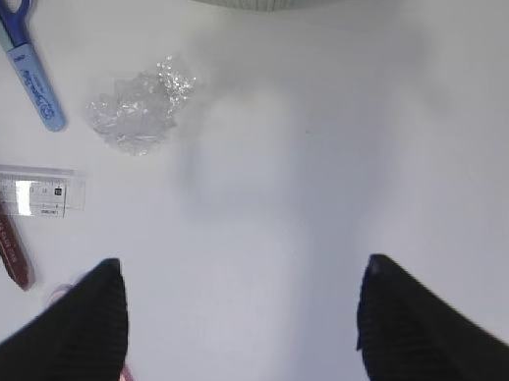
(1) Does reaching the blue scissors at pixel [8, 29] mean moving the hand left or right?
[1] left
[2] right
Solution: 1
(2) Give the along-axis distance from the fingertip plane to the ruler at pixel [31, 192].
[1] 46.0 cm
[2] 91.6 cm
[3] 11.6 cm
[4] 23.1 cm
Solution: 4
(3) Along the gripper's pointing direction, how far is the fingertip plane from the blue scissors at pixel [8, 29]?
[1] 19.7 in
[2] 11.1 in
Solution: 2
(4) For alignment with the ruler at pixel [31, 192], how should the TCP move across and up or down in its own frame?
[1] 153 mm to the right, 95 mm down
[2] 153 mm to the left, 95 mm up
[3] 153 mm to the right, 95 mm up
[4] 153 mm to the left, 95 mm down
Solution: 4
